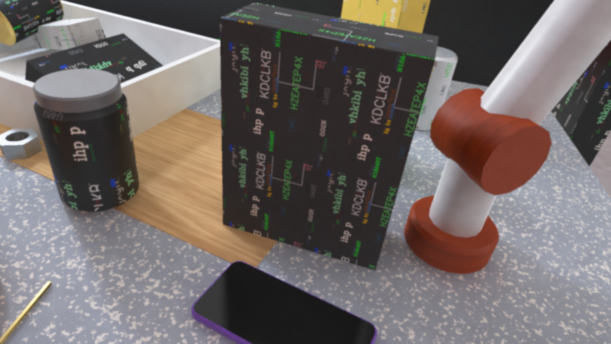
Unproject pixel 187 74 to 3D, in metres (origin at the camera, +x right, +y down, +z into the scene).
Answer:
(-0.179, -0.147, 0.624)

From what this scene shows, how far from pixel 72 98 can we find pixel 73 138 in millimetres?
38

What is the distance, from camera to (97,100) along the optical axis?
37.0 centimetres

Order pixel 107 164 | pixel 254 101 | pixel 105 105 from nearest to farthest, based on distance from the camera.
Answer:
pixel 254 101 → pixel 105 105 → pixel 107 164

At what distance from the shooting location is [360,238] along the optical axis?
0.39m

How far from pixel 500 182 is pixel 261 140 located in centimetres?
21.1

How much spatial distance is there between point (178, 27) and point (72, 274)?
2.842ft

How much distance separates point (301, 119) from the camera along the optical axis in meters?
0.34

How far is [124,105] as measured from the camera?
40.1 cm

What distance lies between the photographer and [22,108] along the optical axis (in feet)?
1.70

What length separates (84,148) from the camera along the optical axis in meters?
0.38

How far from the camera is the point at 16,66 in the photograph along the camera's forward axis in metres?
0.70

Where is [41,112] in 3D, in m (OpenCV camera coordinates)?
(-0.236, -0.053, 0.369)

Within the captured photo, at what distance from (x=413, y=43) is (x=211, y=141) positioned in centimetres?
34.1

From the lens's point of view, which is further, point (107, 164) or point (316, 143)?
point (107, 164)

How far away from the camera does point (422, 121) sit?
2.139 feet

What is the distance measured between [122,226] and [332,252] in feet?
0.70

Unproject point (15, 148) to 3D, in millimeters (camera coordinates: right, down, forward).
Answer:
(-341, -27, 484)

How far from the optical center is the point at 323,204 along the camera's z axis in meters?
0.38

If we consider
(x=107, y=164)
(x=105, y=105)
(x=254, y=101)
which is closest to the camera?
(x=254, y=101)

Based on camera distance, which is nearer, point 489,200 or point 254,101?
point 254,101

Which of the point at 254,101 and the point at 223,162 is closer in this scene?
the point at 254,101

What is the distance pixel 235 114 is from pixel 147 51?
506mm
